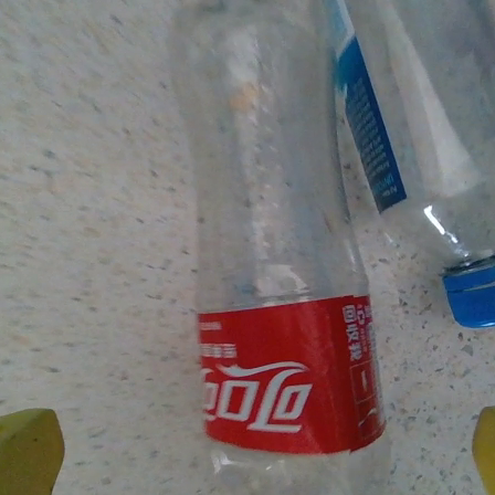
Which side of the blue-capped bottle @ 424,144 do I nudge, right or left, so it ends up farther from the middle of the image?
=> left
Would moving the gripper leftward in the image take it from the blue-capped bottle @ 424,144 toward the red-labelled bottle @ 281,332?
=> yes
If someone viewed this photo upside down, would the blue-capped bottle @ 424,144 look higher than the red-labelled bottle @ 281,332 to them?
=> no
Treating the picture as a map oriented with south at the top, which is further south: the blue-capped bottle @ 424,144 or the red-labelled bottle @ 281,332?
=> the blue-capped bottle
